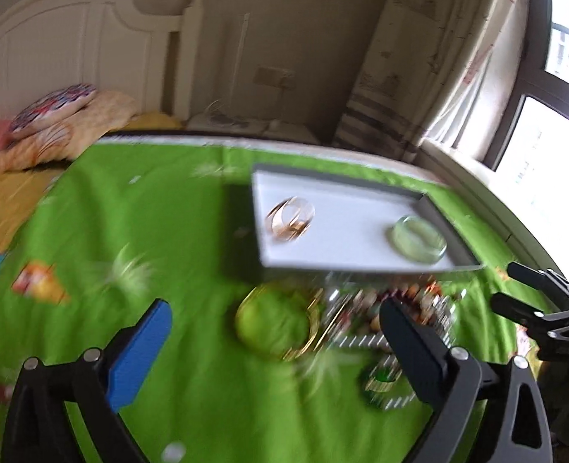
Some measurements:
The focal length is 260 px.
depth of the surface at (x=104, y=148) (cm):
32
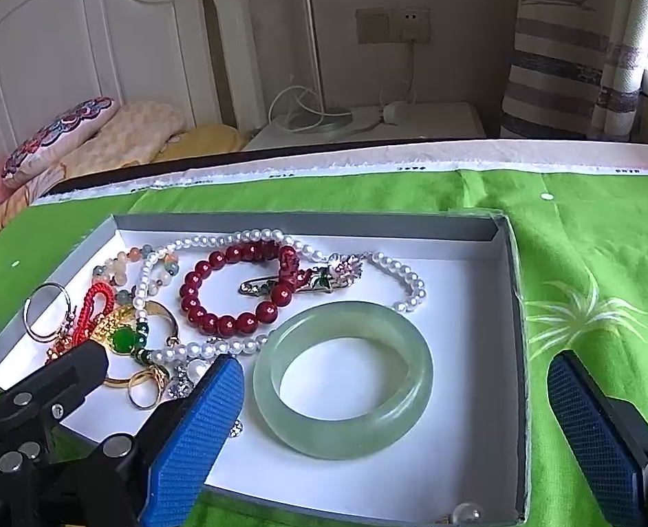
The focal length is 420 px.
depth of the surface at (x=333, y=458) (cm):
15
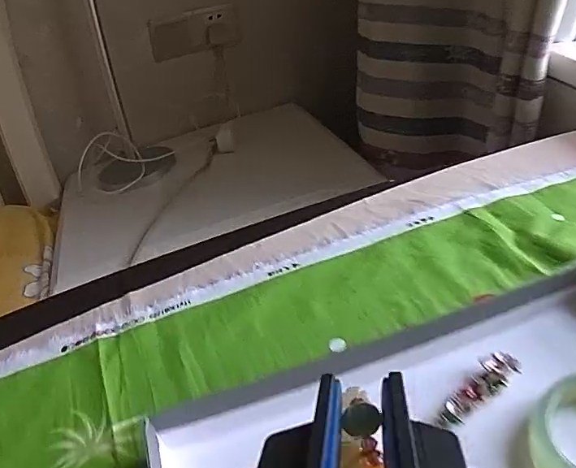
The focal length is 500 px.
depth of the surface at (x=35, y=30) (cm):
81
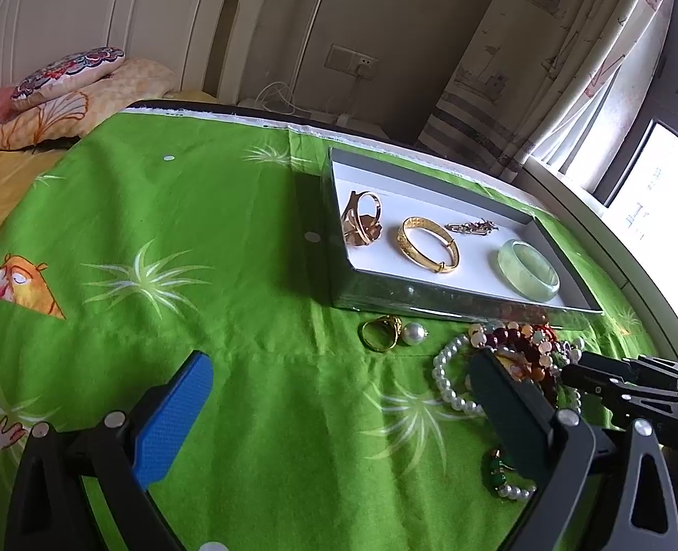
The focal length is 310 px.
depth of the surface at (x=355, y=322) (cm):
18
